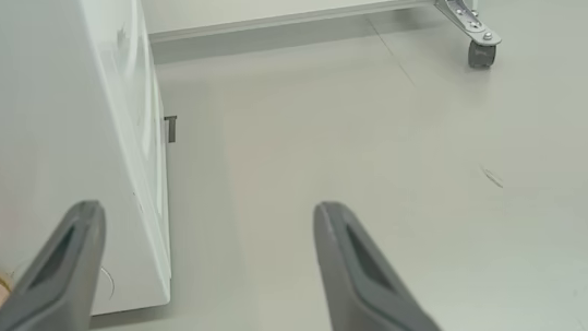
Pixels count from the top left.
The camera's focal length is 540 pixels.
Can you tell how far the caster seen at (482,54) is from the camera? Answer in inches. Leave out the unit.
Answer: 40.1
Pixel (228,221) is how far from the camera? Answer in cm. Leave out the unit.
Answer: 74.4
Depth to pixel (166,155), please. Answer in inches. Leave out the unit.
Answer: 34.2
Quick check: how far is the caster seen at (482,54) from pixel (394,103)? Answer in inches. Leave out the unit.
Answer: 7.2
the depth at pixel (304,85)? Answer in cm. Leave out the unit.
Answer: 103.0
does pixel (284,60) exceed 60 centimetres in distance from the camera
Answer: yep
